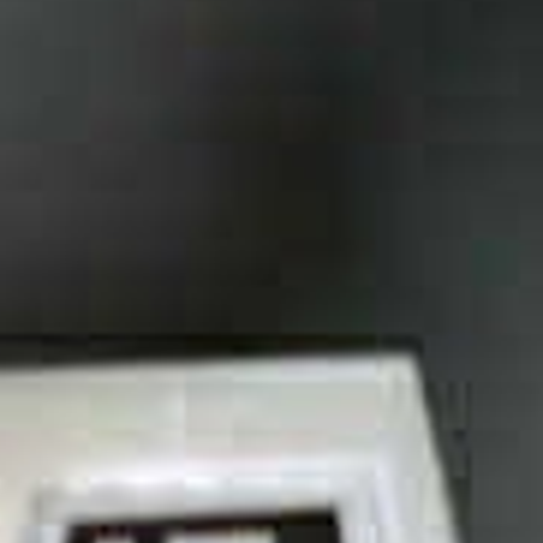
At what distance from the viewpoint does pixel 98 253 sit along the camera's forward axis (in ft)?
0.38

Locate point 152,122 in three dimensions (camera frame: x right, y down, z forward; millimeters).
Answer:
(-14, -10, 113)

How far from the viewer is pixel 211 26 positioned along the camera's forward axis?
0.364 ft

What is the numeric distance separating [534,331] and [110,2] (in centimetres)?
5.6

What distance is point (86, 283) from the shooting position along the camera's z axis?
4.61 inches

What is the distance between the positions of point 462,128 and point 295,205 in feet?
0.07

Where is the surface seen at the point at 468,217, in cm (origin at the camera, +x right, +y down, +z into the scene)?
(2.4, -0.4, 11.3)

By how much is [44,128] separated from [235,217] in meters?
0.02

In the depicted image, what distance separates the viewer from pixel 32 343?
0.390ft

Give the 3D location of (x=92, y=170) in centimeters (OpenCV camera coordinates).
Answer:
(-2.2, -0.7, 11.5)

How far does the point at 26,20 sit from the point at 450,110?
1.98 inches

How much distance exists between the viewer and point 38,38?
0.369 feet

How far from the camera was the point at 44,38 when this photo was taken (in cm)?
11.2

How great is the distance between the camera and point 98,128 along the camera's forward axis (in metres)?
0.11

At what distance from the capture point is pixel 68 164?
11.5 cm

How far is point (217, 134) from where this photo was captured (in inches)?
4.46
